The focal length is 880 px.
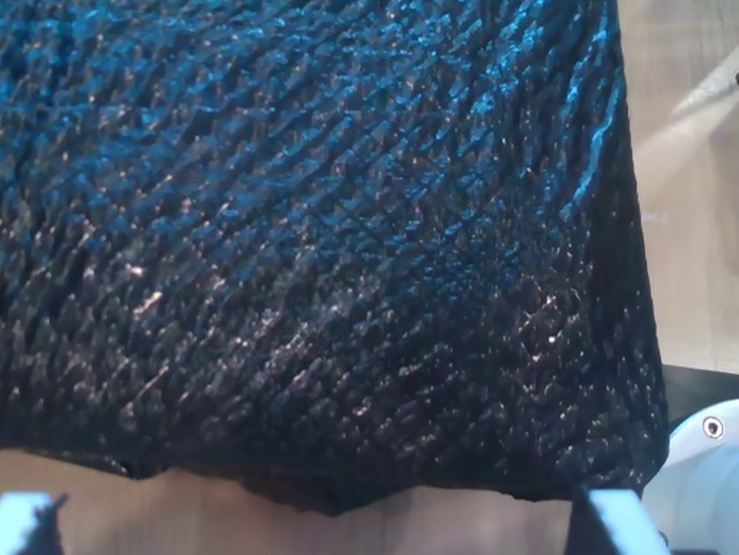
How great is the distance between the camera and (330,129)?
27.3 cm

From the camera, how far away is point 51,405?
23.0 centimetres

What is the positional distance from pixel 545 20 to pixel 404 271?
0.389 ft

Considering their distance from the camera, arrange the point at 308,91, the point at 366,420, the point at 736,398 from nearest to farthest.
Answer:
the point at 366,420
the point at 308,91
the point at 736,398

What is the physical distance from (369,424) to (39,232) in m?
0.10

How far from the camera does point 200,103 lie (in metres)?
0.27

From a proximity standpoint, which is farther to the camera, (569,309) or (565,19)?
(565,19)

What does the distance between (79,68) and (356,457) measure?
14.1 cm

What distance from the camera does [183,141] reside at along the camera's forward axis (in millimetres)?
260

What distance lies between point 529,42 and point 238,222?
0.418 ft

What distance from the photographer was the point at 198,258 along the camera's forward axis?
246mm

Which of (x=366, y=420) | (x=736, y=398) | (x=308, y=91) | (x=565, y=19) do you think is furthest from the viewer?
(x=736, y=398)

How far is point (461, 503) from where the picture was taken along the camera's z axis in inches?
13.38

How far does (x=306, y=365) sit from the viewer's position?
242 millimetres

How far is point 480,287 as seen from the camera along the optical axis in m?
0.26

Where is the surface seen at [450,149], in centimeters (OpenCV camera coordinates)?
(2.6, -4.1, 28.1)

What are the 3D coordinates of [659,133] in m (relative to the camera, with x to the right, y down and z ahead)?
(0.132, -0.066, 0.410)

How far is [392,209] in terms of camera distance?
0.872ft

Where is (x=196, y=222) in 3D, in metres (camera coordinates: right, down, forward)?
(-0.050, -0.016, 0.250)

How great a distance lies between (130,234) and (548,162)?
0.446 ft

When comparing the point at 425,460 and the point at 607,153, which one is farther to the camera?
the point at 607,153

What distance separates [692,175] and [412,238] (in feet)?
0.65

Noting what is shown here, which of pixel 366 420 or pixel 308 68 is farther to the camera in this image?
pixel 308 68
